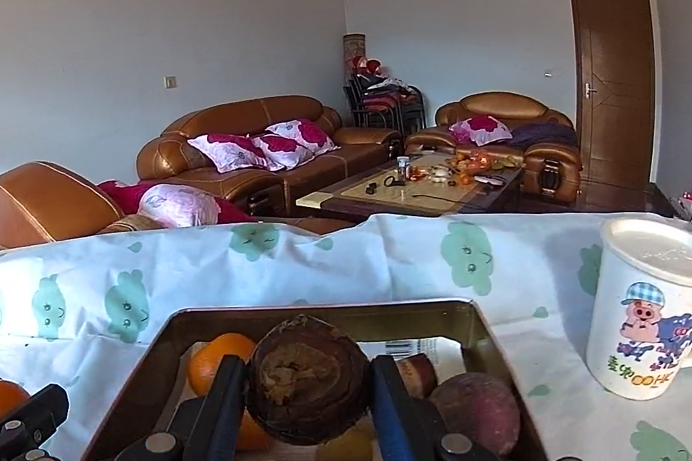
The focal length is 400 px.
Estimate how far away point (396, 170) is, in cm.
202.5
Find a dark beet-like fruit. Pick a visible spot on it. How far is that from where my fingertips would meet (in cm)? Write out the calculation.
Where the fingertips would meet: pixel (307, 373), depth ≈ 12.9 cm
Dark beet-like fruit: pixel (308, 389), depth ≈ 10.3 cm
Forward = object depth - fingertip depth = 10.3 - 12.9 = -2.6 cm
Right of the fingertips ≈ 0.0 cm
Down from the fingertips ≈ -0.3 cm
Straight-line distance = √(forward² + right² + down²) = √((-2.6)² + 0.0² + (-0.3)²) = 2.6 cm
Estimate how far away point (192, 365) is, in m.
0.22
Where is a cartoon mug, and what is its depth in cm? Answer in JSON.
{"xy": [647, 288], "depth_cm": 16.0}
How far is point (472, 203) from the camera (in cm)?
153.9
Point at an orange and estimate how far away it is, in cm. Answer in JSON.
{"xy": [202, 365], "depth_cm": 21.9}
